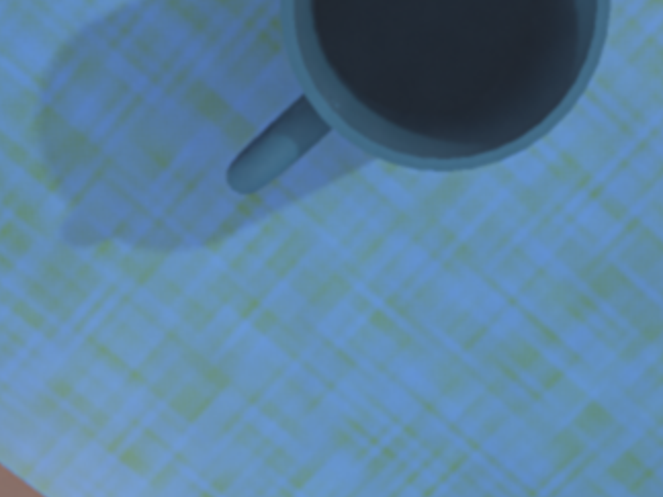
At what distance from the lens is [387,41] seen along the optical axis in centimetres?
27.7

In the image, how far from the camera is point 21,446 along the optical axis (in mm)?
328

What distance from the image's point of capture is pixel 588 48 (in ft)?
0.652

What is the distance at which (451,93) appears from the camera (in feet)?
0.921

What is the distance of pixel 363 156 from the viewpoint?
29.2 cm

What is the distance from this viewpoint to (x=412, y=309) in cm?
30.7

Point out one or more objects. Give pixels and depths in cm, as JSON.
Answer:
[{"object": "mug", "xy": [436, 11], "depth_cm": 27.4}]

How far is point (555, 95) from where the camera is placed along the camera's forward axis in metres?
0.209

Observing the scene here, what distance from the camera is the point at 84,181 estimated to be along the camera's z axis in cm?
29.9
